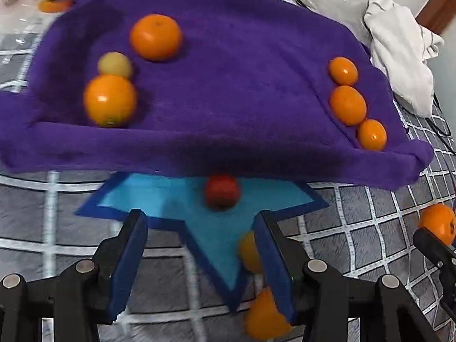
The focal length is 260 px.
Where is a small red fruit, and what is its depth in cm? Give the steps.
Location: (222, 191)
Edge pixels: (204, 192), (240, 192)
Apparent size = 240 − 204 = 36 px
Real size ≈ 2.2 cm
Distance = focal length × real size / apparent size = 260 × 2.2 / 36 = 15.9 cm
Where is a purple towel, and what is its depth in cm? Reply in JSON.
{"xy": [226, 110], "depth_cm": 19.9}
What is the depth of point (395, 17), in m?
0.289
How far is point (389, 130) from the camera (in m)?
0.221
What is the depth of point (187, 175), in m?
0.161
